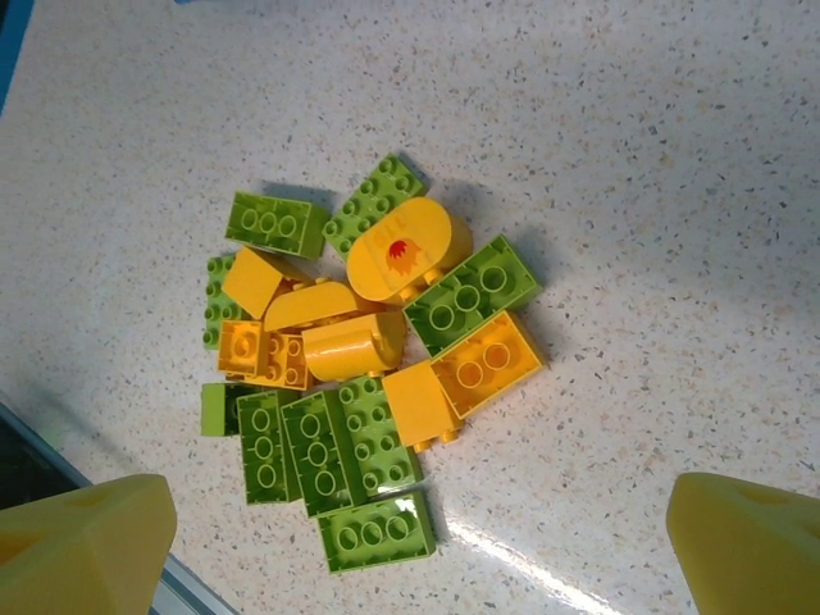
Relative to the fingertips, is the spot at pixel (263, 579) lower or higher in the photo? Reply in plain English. The spot at pixel (263, 579) is lower in the photo.
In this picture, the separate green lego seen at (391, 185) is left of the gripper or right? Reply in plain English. Left for the separate green lego seen at (391, 185).
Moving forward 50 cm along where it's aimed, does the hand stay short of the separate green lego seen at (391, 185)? No.
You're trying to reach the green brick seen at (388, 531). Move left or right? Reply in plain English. Left, as far as I can tell.
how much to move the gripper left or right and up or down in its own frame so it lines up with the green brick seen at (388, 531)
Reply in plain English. Shift 1.4 cm to the left and 14.6 cm down.
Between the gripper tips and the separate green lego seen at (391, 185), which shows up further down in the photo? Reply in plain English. The gripper tips are further down in the photo.
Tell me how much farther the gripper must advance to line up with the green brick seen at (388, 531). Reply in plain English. 11.6 cm from the fingertips.
